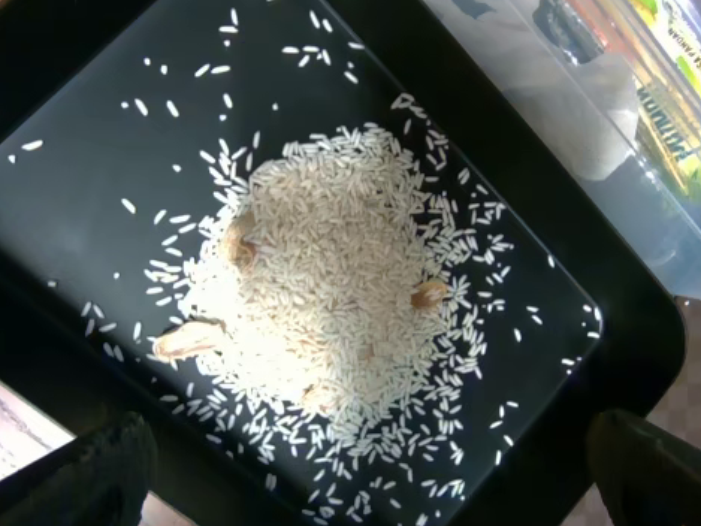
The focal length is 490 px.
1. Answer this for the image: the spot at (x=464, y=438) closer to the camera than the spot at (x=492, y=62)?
no
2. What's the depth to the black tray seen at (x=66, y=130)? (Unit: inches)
7.3 in
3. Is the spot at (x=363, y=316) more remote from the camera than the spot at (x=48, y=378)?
yes
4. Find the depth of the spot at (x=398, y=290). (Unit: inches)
8.4 in
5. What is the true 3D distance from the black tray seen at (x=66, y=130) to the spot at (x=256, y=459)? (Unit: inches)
5.9 in
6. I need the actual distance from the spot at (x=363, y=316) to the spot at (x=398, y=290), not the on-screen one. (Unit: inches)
0.7 in
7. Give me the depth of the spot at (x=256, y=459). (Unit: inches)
8.2 in
